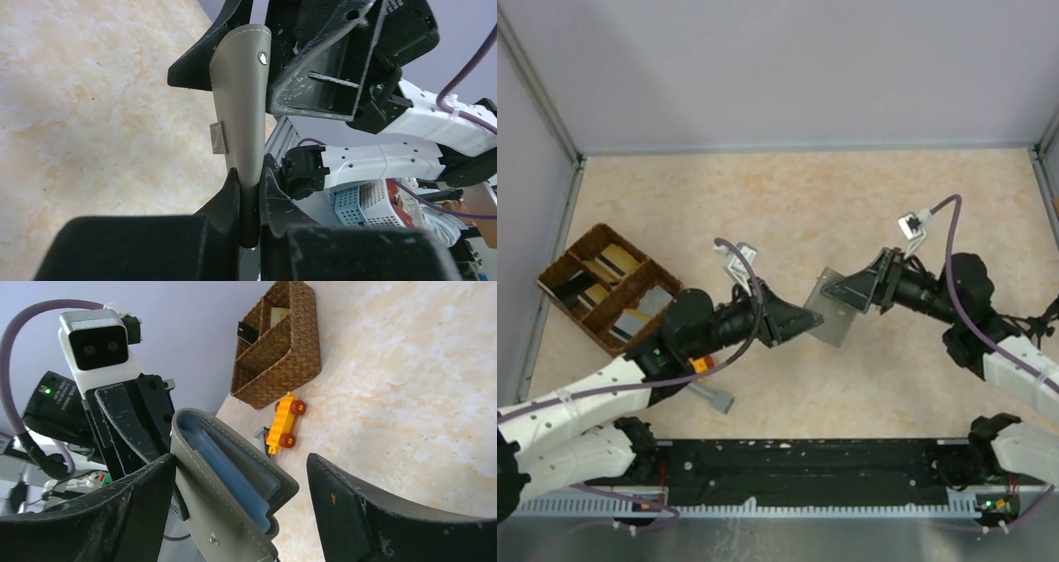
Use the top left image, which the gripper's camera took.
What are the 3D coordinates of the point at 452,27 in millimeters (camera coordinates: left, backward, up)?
(-432, -540, 245)

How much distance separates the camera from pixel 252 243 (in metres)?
0.119

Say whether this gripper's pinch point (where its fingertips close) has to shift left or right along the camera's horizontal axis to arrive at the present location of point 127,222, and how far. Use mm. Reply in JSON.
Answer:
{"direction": "left", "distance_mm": 17}

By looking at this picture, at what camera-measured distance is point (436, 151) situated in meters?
0.423

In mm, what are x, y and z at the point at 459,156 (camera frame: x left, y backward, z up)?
(-331, -401, -26)

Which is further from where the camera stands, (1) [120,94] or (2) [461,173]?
(2) [461,173]

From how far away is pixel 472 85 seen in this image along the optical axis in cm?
59.8

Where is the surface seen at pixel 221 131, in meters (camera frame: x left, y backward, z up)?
(0.017, -0.134, 0.005)

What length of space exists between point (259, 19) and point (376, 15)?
1.899 ft

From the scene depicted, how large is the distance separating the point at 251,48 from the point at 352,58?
87mm

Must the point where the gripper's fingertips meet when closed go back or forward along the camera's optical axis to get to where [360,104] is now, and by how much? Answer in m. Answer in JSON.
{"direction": "forward", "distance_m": 0.130}

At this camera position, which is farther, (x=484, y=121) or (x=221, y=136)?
(x=484, y=121)

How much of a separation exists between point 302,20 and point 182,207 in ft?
1.002

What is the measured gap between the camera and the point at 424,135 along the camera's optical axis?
351 mm

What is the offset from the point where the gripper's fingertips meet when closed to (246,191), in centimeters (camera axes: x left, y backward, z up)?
(0.3, 2.5, -0.6)

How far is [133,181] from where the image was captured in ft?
1.097

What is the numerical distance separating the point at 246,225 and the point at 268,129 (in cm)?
56.8

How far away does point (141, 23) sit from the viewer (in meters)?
0.454

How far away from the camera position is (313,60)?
148mm

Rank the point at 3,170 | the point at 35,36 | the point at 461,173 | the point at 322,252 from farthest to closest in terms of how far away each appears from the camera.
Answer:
the point at 461,173 → the point at 35,36 → the point at 3,170 → the point at 322,252

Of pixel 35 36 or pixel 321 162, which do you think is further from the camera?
pixel 321 162

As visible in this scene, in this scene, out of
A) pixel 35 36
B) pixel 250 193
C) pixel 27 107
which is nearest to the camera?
pixel 250 193

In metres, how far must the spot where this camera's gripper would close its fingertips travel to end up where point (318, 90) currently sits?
0.067

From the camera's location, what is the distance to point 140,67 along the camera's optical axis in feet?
1.367

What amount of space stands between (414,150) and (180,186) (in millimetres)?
397

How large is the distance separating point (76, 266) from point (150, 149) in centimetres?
36.7

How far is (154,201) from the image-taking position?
1.140 ft
